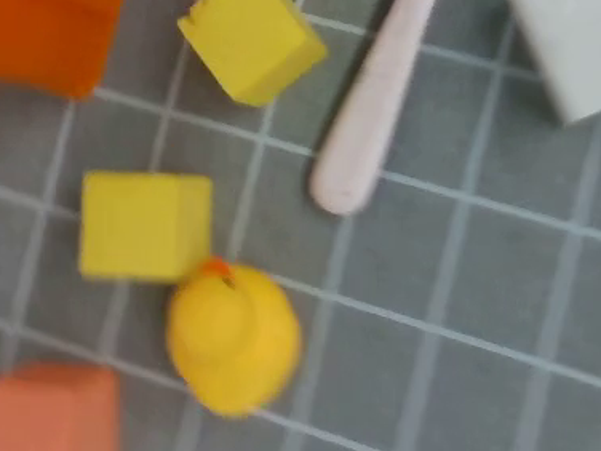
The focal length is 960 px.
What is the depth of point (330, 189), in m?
0.36
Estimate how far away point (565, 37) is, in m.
0.31
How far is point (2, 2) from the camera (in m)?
0.30
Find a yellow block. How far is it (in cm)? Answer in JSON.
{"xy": [253, 40], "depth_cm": 33.9}
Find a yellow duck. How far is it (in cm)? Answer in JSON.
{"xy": [232, 322], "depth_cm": 33.0}
